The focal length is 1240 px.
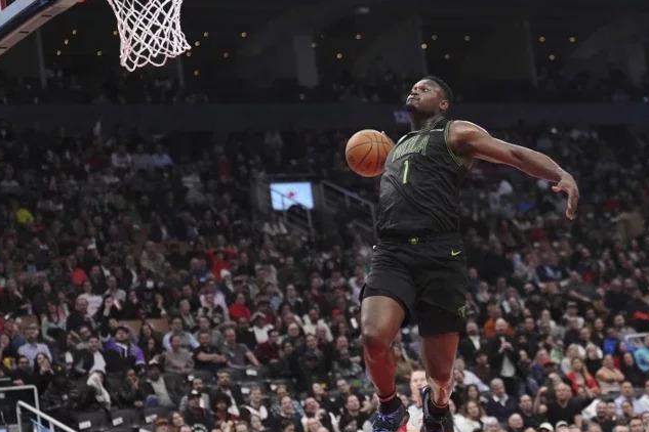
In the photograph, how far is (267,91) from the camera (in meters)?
27.3

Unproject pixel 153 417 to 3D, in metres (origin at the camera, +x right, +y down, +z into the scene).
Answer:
(-1.99, 2.34, 14.37)

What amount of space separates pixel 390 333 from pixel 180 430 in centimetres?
752

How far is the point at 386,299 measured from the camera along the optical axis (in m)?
6.42

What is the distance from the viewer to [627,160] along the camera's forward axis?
29091 millimetres

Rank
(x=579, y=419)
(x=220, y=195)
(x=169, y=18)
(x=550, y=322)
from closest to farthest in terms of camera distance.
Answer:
(x=169, y=18) < (x=579, y=419) < (x=550, y=322) < (x=220, y=195)

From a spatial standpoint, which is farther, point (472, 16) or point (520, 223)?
point (472, 16)

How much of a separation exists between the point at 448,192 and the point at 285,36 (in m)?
22.8

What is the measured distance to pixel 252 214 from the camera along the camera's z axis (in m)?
23.5

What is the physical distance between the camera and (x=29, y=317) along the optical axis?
16342 mm

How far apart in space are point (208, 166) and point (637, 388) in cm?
980

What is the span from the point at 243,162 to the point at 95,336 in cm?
949

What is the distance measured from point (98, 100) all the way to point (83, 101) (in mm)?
349

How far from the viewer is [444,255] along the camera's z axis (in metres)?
6.58

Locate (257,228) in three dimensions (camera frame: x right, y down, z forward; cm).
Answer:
(-120, 23, 2228)

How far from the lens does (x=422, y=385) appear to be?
11168 mm

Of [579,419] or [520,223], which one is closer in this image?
[579,419]

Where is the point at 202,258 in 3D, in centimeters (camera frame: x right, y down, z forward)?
(-196, 68, 1993)

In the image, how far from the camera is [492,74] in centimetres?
3272

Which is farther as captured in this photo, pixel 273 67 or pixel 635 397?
pixel 273 67

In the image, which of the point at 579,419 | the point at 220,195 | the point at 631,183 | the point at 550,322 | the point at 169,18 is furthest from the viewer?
the point at 631,183

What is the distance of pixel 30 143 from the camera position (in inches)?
867

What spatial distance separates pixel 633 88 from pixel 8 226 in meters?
17.9
